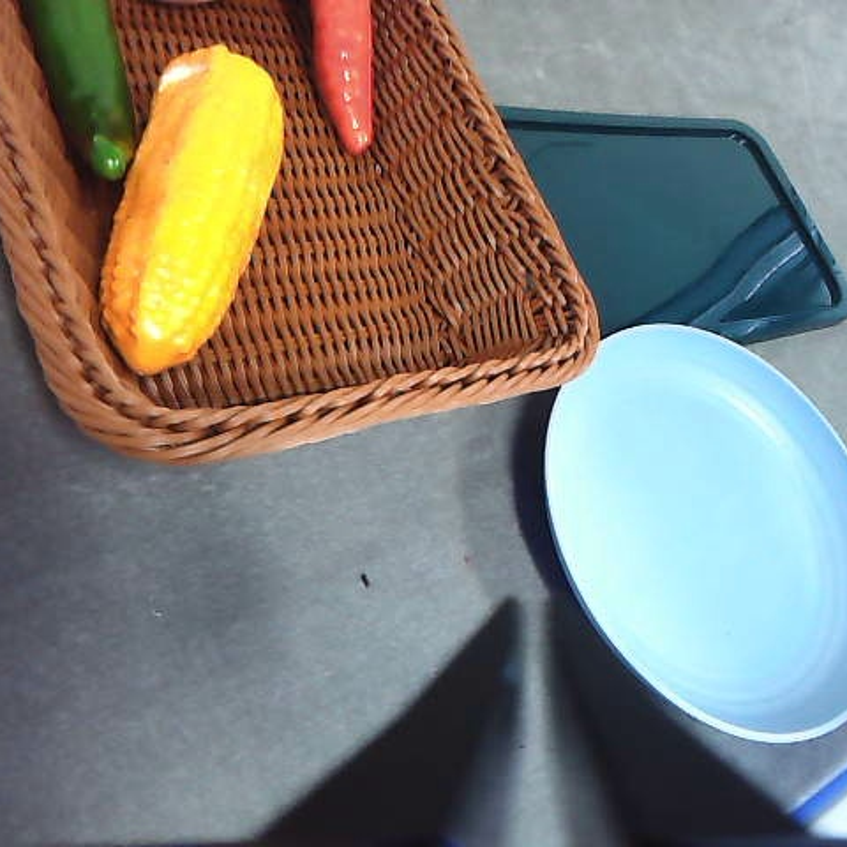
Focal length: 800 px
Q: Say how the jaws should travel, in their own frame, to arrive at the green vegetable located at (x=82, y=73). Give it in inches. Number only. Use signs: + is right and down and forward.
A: (-6.8, -3.5, +8.8)
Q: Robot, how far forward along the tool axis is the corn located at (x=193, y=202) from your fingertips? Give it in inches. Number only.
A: 7.1
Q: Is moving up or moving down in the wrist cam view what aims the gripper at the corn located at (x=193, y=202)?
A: up
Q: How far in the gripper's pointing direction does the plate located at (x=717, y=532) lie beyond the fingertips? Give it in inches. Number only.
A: 9.9
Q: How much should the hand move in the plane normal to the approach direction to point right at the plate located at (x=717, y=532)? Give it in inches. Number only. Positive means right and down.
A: (+3.5, +4.7)
